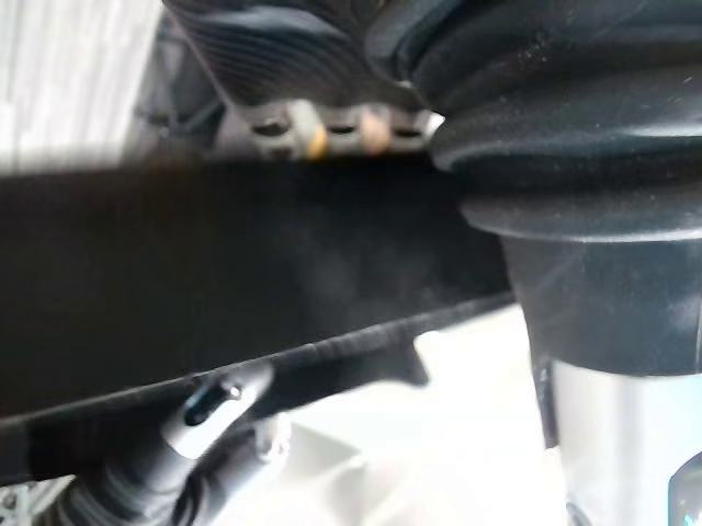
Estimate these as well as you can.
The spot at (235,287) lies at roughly 3.9 inches from the camera.
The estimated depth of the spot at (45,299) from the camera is 3.3 inches.
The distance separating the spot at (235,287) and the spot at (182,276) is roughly 0.6 inches.
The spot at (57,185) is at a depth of 3.4 inches.
